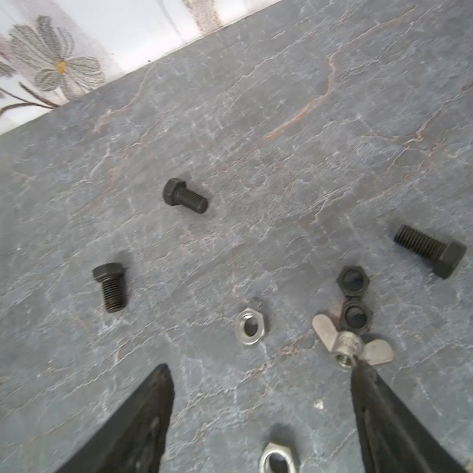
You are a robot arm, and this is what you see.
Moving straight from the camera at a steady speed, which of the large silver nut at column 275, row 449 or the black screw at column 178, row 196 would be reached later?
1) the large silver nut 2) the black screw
2)
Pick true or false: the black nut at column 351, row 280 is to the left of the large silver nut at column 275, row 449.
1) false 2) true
1)
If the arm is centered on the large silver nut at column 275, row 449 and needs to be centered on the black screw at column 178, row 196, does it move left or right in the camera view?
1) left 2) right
1)
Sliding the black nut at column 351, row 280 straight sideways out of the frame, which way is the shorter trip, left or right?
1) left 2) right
2)
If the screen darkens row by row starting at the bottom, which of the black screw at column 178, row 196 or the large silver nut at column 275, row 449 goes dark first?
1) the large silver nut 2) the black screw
1)
